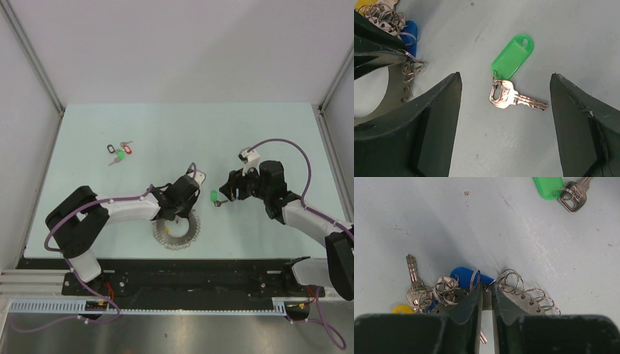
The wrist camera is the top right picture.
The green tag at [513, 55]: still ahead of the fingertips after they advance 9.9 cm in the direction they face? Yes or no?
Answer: no
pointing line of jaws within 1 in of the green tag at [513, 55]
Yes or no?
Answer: no
